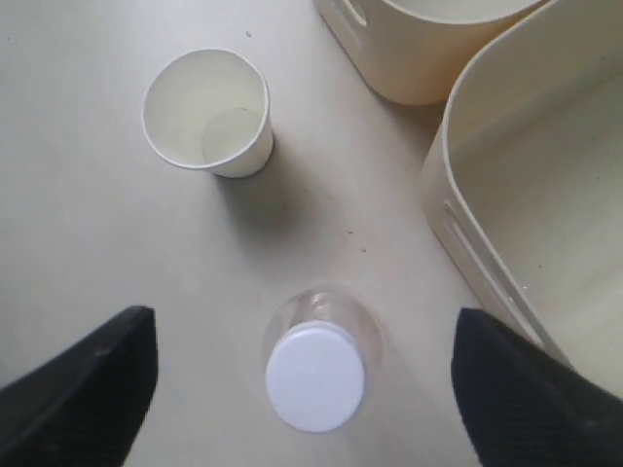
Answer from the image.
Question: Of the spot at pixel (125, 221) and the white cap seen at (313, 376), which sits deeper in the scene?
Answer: The spot at pixel (125, 221).

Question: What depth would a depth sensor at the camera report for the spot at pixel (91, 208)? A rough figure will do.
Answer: Approximately 36 centimeters.

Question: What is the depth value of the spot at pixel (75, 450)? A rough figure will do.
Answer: Approximately 8 centimeters.

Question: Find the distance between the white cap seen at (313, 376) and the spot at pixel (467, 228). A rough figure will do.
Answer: Approximately 9 centimeters.

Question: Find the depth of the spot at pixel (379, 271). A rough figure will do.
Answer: Approximately 34 centimeters.

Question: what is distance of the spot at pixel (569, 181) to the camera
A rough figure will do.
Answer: Approximately 33 centimeters.

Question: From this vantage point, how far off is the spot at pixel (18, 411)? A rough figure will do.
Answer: Approximately 7 centimeters.

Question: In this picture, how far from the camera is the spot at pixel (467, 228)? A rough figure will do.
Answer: Approximately 21 centimeters.

